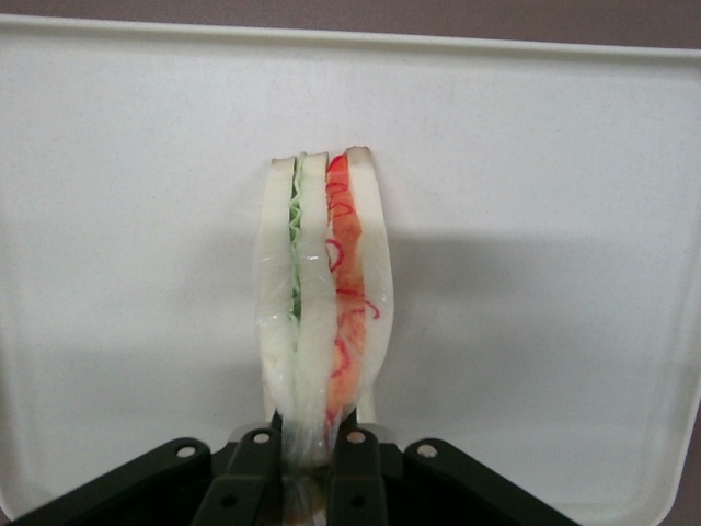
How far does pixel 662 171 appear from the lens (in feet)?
0.68

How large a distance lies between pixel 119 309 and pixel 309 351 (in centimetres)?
13.6

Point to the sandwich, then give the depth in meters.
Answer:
(324, 296), 0.143 meters

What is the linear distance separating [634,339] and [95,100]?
29.6 centimetres

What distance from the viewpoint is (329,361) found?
5.21 inches

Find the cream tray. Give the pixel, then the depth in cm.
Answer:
[547, 219], 21.2 cm

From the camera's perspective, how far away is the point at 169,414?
232 millimetres

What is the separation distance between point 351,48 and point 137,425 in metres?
0.23

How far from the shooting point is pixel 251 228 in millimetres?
210

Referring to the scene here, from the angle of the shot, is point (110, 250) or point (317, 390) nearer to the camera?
point (317, 390)

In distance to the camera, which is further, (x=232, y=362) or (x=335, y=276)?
(x=232, y=362)

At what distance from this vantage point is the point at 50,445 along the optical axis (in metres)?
0.23

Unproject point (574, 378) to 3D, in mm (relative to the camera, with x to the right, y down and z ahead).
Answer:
(122, 60, 233)

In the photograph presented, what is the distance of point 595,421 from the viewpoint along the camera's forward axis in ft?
0.79

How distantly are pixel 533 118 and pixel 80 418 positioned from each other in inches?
11.11

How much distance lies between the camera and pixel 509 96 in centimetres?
19.8

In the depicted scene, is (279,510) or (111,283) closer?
(279,510)

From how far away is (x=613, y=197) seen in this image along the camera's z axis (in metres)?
0.21

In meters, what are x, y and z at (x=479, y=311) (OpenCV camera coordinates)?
(0.066, 0.022, 0.222)
